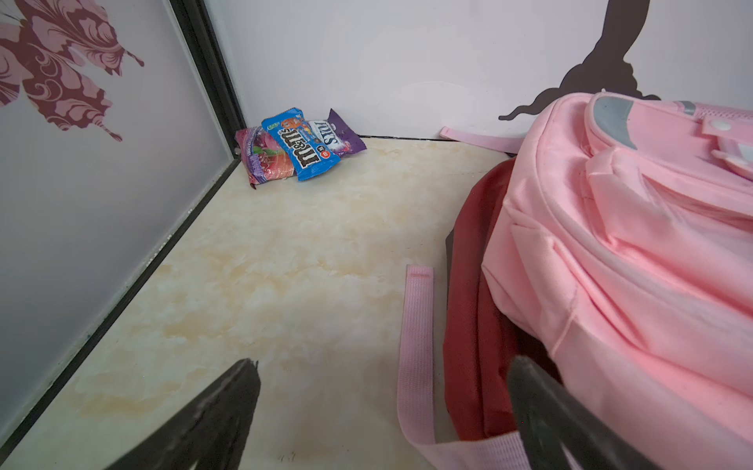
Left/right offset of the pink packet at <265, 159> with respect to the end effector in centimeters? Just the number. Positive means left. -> 15.1
